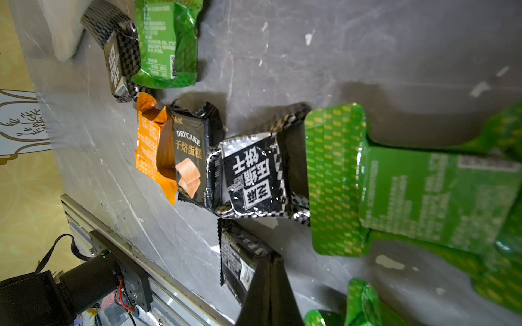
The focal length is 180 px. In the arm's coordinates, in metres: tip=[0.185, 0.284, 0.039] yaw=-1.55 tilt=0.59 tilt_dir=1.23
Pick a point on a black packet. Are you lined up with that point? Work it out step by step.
Black packet: at (198, 132)
Where the gripper would land: (290, 235)
Offset right in the picture ≈ -0.056 m
Offset up in the picture ≈ 0.060 m
Picture right, in the arm's axes = (cos(yaw), sin(yaw)) = (cos(-1.55), sin(-1.55)) = (0.021, -1.000)
Picture up, in the arm's axes = (-sin(yaw), cos(yaw)) = (1.000, 0.021)
Move = offset right · picture right + offset up · picture up = -0.056 · (0.021, -1.000) + 0.060 · (1.000, 0.021) = (0.059, 0.057) m
Target = tip + move = (0.185, 0.284) + (0.059, 0.057) = (0.244, 0.341) m
Length of the move = √(0.059² + 0.057²) = 0.082 m
Lined up (within 0.02 m)? 0.082 ≥ 0.02, so no
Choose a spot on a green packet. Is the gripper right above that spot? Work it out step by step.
Green packet: at (165, 18)
Where the gripper would land: (290, 235)
Offset right in the picture ≈ -0.080 m
Offset up in the picture ≈ 0.125 m
Picture right, in the arm's axes = (cos(yaw), sin(yaw)) = (cos(-1.55), sin(-1.55)) = (0.021, -1.000)
Picture up, in the arm's axes = (-sin(yaw), cos(yaw)) = (1.000, 0.021)
Move = offset right · picture right + offset up · picture up = -0.080 · (0.021, -1.000) + 0.125 · (1.000, 0.021) = (0.123, 0.083) m
Target = tip + move = (0.185, 0.284) + (0.123, 0.083) = (0.308, 0.367) m
Length of the move = √(0.123² + 0.083²) = 0.148 m
Lined up (within 0.02 m)? 0.148 ≥ 0.02, so no
